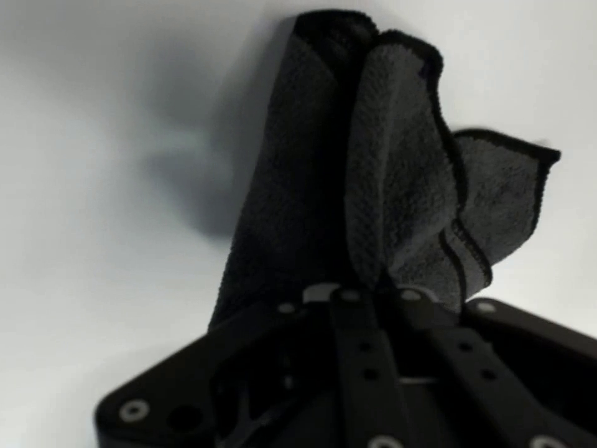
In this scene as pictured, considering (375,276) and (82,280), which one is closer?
(375,276)

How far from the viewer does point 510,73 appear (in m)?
0.21

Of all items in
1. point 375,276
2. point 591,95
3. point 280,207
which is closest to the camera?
point 375,276

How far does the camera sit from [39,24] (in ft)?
0.57

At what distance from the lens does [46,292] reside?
211mm

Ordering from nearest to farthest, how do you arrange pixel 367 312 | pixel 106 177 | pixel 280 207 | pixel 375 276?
pixel 367 312 < pixel 375 276 < pixel 280 207 < pixel 106 177

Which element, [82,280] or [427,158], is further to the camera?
[82,280]

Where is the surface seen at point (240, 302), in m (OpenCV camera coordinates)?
(-0.021, 0.028, 0.165)

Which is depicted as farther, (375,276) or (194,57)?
(194,57)

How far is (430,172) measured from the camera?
0.19 meters

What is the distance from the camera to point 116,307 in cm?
22.1

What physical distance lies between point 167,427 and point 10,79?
6.47 inches

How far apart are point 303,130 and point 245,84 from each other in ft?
0.13

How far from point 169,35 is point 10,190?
3.80 inches

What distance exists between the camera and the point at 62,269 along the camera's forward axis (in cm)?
20.9

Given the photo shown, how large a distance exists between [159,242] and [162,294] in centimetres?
2.8

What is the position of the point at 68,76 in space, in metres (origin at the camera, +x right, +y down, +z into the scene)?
(-0.094, -0.060, 0.181)

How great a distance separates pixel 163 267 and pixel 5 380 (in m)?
0.10

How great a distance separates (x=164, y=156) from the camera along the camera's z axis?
199 mm

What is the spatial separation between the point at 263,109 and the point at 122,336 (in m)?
0.13

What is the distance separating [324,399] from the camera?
0.299ft

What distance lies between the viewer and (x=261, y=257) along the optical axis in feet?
0.55

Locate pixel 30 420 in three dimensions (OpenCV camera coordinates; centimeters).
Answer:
(-14.4, 10.5, 23.5)
